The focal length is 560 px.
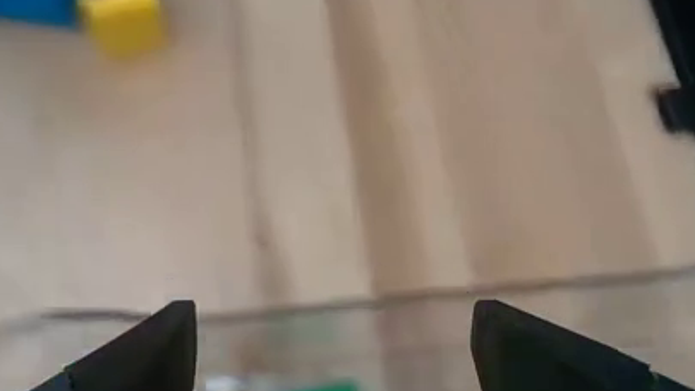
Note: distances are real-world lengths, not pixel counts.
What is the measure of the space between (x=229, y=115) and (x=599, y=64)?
201 millimetres

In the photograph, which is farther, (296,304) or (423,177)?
(423,177)

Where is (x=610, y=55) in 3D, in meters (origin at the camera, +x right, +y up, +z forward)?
(0.139, 0.074, 0.323)

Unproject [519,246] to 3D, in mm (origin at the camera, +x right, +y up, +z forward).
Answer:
(77, -24, 265)

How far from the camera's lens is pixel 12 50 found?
24.0 cm

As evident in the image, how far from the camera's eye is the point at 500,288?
0.255 m

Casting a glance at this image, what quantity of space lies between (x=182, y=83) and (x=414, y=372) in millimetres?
165

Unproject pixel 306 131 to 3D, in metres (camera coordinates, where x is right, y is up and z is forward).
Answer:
(-0.020, 0.029, 0.261)

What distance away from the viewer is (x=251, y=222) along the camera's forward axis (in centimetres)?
23.7

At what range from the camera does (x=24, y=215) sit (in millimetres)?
214

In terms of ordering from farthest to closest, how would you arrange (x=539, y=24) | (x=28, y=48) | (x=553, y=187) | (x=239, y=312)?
(x=539, y=24)
(x=553, y=187)
(x=28, y=48)
(x=239, y=312)

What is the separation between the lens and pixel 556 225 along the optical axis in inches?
10.80

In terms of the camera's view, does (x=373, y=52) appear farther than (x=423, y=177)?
Yes

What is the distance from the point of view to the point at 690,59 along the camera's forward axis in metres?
0.330

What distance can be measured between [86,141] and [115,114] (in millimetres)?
18

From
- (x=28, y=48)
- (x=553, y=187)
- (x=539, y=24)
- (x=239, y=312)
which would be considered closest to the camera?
(x=239, y=312)

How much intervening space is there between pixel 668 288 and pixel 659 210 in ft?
0.131

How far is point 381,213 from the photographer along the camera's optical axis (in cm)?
25.4

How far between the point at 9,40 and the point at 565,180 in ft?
0.886

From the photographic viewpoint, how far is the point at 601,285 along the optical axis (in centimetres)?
26.8

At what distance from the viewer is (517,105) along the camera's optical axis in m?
0.295

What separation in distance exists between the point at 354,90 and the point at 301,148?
0.139ft

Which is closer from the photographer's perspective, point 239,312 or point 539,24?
point 239,312
